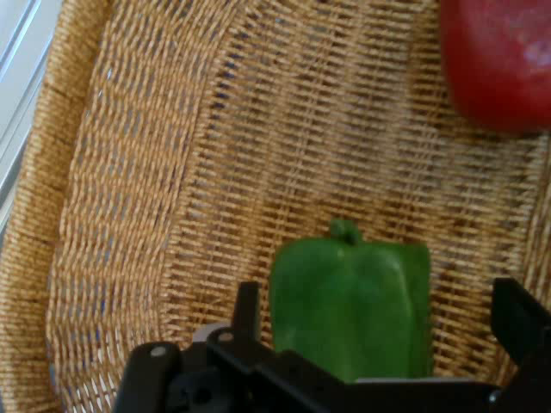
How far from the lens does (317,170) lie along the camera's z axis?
273 mm

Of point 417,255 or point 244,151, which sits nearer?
point 417,255

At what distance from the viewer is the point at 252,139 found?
28.5cm

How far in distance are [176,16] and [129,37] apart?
28 mm

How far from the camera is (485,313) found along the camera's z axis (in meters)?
0.244

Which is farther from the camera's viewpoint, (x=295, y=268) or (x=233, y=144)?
(x=233, y=144)

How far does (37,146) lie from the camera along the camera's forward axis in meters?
0.237

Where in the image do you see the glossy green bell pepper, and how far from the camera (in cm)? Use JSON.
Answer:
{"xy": [352, 305], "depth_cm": 20.3}

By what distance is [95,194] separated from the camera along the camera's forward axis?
263 mm

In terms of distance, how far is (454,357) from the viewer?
0.246 m

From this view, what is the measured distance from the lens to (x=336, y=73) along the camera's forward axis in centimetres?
27.9

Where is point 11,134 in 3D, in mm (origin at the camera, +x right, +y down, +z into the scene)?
(-175, -47, 348)

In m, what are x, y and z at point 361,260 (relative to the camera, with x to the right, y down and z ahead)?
(0.033, 0.021, 0.203)

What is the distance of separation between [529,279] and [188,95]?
19.1 cm

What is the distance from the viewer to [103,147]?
0.865 ft

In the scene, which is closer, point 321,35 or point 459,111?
point 459,111

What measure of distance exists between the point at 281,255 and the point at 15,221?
12.1 cm

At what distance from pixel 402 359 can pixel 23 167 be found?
0.596ft

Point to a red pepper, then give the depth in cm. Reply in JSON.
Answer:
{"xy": [500, 59], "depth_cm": 19.7}
